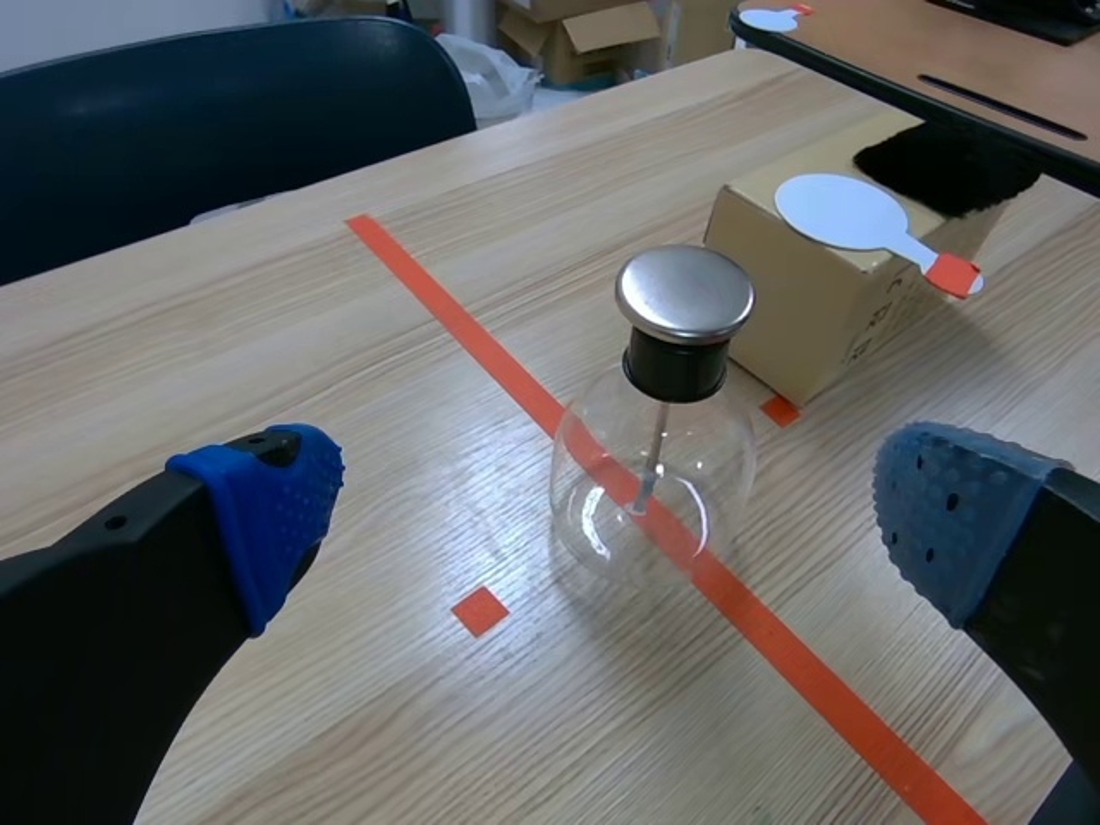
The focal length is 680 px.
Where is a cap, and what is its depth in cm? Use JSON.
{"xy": [684, 296], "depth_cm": 23.4}
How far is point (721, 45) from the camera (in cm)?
176.0
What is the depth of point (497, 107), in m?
1.941
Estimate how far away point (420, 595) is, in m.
0.321
